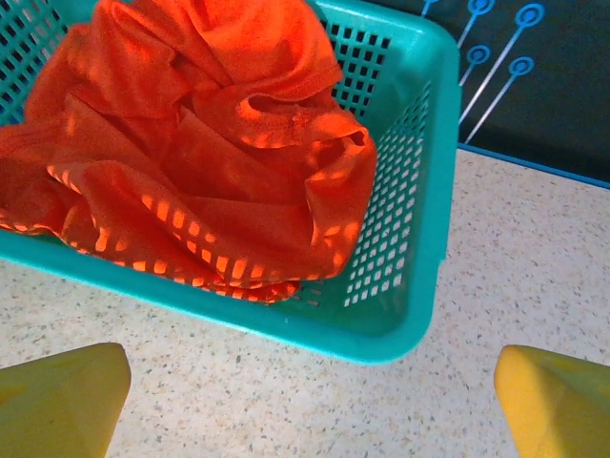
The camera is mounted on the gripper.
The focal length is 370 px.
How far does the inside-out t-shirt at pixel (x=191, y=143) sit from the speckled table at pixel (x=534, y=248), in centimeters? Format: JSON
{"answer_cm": 30.7}
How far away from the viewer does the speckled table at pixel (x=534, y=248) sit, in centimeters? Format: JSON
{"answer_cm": 33.0}
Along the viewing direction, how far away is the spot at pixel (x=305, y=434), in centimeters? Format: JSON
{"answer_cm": 25.0}
